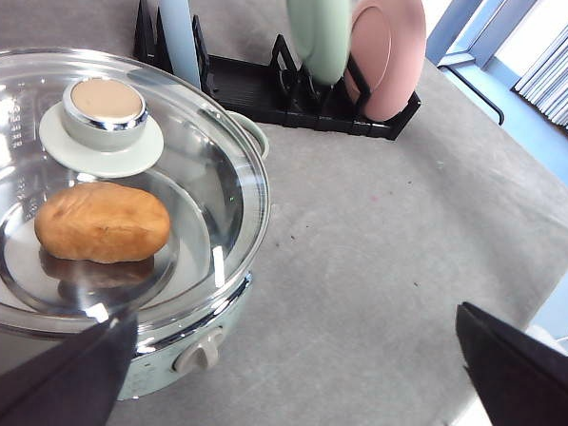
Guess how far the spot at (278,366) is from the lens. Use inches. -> 15.8 inches
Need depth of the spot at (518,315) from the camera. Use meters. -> 0.559 meters
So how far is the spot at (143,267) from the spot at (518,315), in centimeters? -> 47.3 centimeters
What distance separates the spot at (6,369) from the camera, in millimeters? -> 245 millimeters
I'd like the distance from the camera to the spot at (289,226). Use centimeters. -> 51.5 centimeters
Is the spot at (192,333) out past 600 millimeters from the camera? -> no
